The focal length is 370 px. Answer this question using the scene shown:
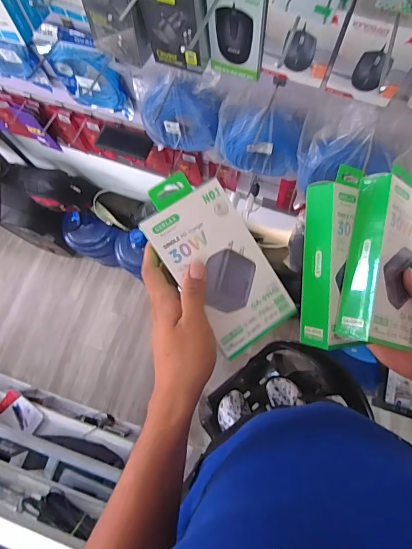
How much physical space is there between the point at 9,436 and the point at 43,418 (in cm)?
12.5

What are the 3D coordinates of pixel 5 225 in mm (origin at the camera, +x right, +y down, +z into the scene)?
(-831, -216, 1578)

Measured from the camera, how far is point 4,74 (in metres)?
0.86

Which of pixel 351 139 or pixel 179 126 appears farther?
pixel 179 126

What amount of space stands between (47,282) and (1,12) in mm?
1547

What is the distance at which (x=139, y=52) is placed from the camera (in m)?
0.53

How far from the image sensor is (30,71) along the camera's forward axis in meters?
0.80

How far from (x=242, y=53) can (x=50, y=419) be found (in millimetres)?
1454

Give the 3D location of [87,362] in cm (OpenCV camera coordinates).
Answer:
(-55.7, 40.3, 184.7)

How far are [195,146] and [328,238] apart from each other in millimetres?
506

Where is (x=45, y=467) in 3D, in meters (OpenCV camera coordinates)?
(-0.482, 0.574, 1.221)

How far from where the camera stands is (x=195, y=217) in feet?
1.21

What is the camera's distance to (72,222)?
5.025ft

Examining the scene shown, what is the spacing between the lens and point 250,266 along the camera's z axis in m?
0.39

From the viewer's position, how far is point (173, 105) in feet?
2.22

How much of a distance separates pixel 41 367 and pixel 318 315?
5.836 feet

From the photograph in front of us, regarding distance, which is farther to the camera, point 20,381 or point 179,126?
point 20,381

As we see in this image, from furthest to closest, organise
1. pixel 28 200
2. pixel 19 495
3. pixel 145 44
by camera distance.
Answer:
1. pixel 28 200
2. pixel 19 495
3. pixel 145 44

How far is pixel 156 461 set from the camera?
13.97 inches

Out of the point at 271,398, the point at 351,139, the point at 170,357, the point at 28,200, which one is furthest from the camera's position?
the point at 28,200

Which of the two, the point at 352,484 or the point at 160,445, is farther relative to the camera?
the point at 160,445

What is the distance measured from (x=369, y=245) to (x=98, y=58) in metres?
0.61

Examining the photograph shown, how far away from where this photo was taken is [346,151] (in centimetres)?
59.8
